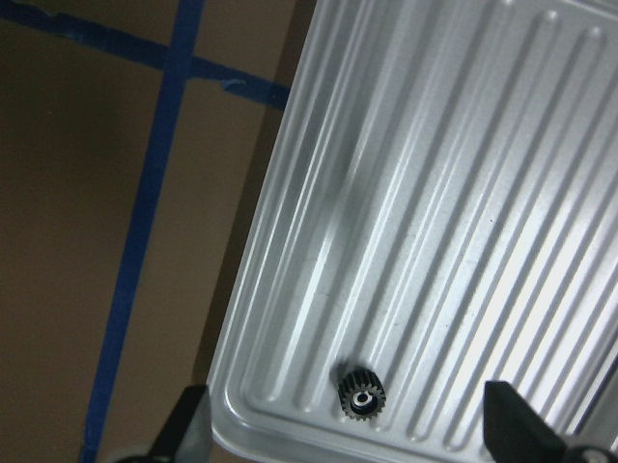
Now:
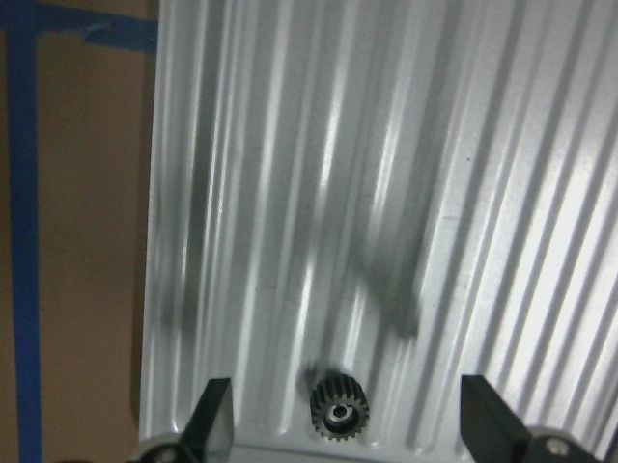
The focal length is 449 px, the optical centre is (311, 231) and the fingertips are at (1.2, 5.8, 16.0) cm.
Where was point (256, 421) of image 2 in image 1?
[292, 397]
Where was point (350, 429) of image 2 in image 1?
[369, 412]
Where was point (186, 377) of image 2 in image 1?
[243, 356]
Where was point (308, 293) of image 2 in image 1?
[353, 302]
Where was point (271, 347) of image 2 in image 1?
[316, 340]
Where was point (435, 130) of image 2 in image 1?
[470, 196]
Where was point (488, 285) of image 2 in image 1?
[490, 316]
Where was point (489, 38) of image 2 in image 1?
[520, 136]
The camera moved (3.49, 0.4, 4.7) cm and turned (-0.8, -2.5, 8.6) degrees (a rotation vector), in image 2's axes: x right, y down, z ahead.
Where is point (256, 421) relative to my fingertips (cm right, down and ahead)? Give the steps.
Match in image 1: (292, 397)
Lens distortion: small
Without the rotation = (292, 397) rotated by (0.8, 2.5, -8.6) degrees = (336, 389)
Disparity in x = 336 - 256 = 80 px
Pixels from centre = 336 - 311 = 25 px
Depth = (focal length · move right - pixels from centre · move ahead) / disparity = (449 · 3.49 - 25 · 4.7) / 80 = (1567.01 - 117.5) / 80 = 1449.51 / 80 = 18.1 cm
Right of the camera = (x - centre x) · depth / focal length = (256 - 311) · 18.1 / 449 = -2.2 cm
Down from the camera = (y - centre y) · depth / focal length = (421 - 231) · 18.1 / 449 = 7.7 cm
Offset = (right, down, depth) - fingertips = (-2.2, 7.7, 18.1) - (1.2, 5.8, 16.0) = (-3.4, 1.9, 2.1) cm
Is that point where the fingertips would close? no
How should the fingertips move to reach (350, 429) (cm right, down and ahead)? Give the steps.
Match in image 1: (369, 412)
Lens distortion: small
Without the rotation = (369, 412) rotated by (0.8, 2.5, -8.6) degrees = (415, 394)
Disparity in x = 415 - 350 = 65 px
Pixels from centre = 415 - 311 = 104 px
Depth = (focal length · move right - pixels from centre · move ahead) / disparity = (449 · 3.49 - 104 · 4.7) / 65 = (1567.01 - 488.8) / 65 = 1078.21 / 65 = 16.6 cm
Right of the camera = (x - centre x) · depth / focal length = (350 - 311) · 16.6 / 449 = 1.4 cm
Down from the camera = (y - centre y) · depth / focal length = (429 - 231) · 16.6 / 449 = 7.3 cm
Offset = (right, down, depth) - fingertips = (1.4, 7.3, 16.6) - (1.2, 5.8, 16.0) = (0.2, 1.5, 0.6) cm
Is that point where the fingertips would close? maybe
